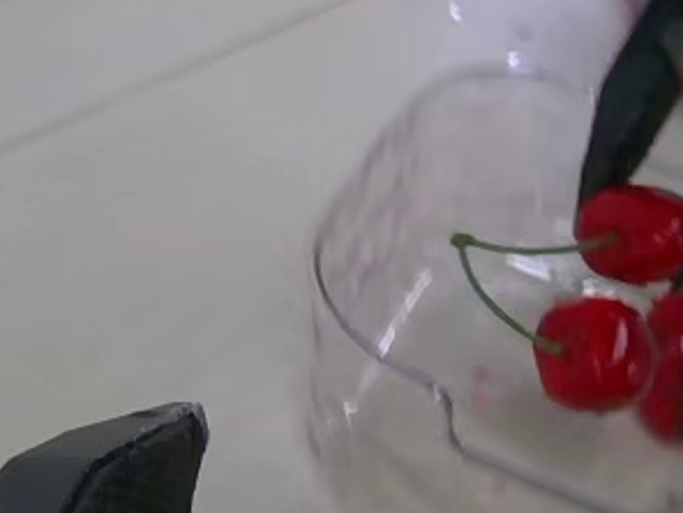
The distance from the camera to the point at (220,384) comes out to 28 cm.
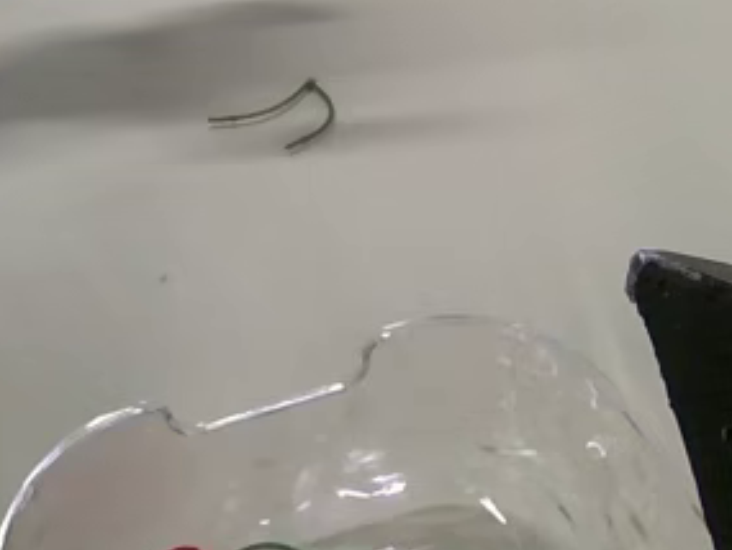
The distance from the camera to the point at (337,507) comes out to 31 cm.
